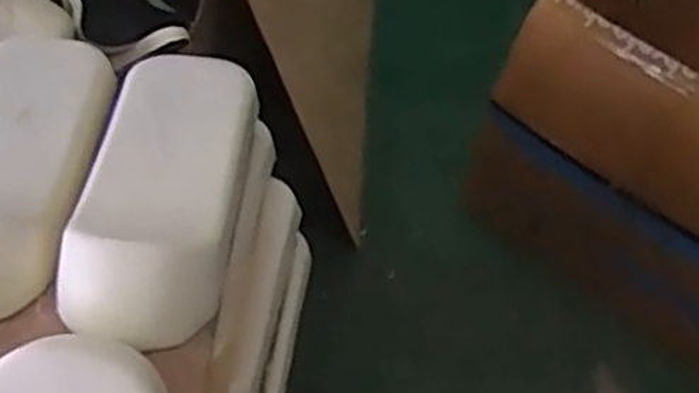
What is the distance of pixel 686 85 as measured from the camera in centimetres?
144.1

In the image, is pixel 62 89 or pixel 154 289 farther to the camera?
pixel 62 89

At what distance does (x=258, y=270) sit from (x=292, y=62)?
64.1cm

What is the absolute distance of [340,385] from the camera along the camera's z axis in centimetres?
157.5

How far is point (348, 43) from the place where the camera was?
64.74 inches

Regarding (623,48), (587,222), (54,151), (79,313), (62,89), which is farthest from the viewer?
(587,222)

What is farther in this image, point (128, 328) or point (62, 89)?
point (62, 89)

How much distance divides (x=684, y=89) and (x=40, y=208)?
103.1 centimetres

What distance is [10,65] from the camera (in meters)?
1.055

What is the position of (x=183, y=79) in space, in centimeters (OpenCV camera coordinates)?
(-20.3, -14.3, 108.0)

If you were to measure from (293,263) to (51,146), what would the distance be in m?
0.350

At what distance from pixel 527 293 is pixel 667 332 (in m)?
0.244

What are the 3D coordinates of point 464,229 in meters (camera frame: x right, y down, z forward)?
(0.219, 0.064, 1.758)

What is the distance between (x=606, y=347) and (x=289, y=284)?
74.0 centimetres

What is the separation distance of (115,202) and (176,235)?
8.6 centimetres

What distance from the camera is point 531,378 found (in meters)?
1.652

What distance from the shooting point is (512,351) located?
1.679 m

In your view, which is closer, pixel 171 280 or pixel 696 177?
pixel 171 280

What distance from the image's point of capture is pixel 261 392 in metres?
0.991

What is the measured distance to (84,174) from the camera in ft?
3.099

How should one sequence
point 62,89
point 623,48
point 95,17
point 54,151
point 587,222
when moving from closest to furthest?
point 54,151 < point 62,89 < point 95,17 < point 623,48 < point 587,222

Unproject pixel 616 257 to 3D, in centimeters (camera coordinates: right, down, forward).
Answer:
(45.9, 10.7, 161.4)

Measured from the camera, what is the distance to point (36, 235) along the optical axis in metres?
0.850
